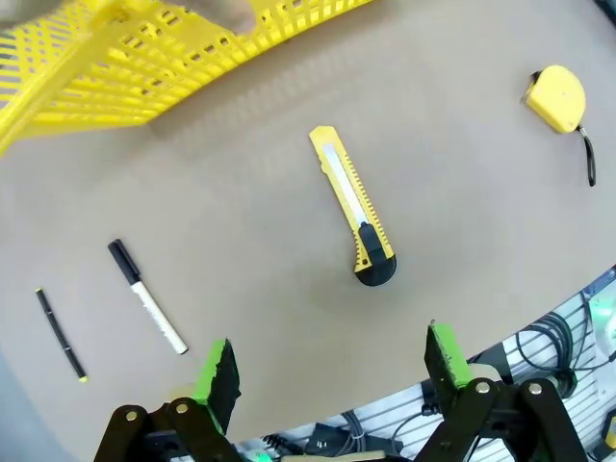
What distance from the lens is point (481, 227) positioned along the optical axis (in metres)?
0.29

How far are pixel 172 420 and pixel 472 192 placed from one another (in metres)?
0.29

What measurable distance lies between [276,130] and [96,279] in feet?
0.84

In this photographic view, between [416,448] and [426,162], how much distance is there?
0.47 meters

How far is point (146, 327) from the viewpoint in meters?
0.34

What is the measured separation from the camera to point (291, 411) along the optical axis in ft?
1.11

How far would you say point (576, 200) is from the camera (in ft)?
0.91

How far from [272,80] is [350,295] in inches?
8.19

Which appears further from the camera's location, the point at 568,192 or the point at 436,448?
the point at 568,192

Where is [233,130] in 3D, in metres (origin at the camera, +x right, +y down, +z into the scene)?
(-0.066, -0.095, 0.302)

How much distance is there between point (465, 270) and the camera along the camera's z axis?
0.980 ft

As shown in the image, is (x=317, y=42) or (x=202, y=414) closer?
(x=202, y=414)

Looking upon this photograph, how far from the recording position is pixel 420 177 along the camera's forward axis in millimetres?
292

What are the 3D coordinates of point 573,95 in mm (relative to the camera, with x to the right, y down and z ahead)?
(251, -131, 240)

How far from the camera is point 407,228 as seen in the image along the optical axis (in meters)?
0.30

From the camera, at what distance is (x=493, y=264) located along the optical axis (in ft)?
0.97

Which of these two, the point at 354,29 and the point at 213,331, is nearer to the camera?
the point at 354,29

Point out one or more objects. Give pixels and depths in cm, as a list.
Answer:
- black-and-white marker [145, 295]: 33.1 cm
- thin black pen [61, 334]: 36.1 cm
- yellow-and-black utility knife [353, 206]: 29.7 cm
- yellow tape measure [556, 97]: 24.4 cm
